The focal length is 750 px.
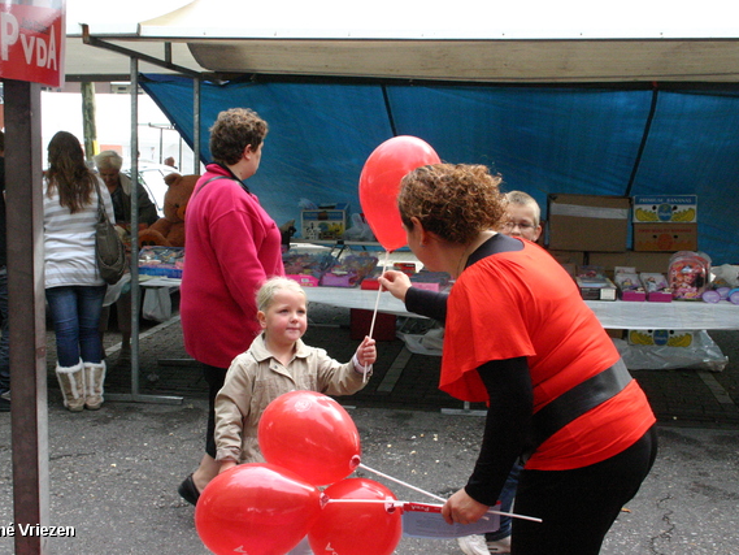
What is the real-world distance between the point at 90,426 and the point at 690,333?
484cm

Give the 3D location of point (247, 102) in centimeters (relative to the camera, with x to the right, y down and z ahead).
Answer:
(-109, -157, 674)

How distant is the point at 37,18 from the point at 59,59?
0.50 feet

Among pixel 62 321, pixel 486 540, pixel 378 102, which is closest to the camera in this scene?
pixel 486 540

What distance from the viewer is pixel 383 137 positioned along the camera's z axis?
6.76m

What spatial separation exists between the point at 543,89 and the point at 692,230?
1.65 m

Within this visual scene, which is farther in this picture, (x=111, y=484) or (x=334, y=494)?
(x=111, y=484)

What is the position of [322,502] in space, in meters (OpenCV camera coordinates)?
(-0.12, 0.57, 1.92)

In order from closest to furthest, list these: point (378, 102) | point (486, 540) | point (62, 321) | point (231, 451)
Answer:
point (231, 451), point (486, 540), point (62, 321), point (378, 102)

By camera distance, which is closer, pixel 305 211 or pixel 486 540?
pixel 486 540

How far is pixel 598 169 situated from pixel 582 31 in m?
2.72

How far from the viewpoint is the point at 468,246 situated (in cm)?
190

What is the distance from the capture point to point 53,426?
4800 millimetres

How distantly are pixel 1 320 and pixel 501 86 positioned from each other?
4.07 m

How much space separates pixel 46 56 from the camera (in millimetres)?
2133

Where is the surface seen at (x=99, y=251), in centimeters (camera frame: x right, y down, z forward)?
(-176, -17, 489)

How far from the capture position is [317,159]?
7.01 meters

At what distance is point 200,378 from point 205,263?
2.97 metres

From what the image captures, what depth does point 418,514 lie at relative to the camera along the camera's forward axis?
1.97 metres

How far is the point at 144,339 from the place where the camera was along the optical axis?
7.18 m

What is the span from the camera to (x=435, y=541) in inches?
134

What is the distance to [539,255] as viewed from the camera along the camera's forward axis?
6.23 feet

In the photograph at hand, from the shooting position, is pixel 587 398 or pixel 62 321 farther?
pixel 62 321
